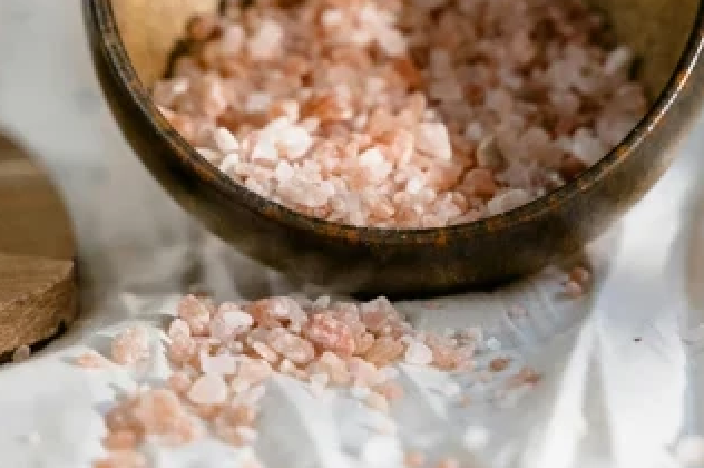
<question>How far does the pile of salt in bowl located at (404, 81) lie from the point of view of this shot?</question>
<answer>0.531m</answer>
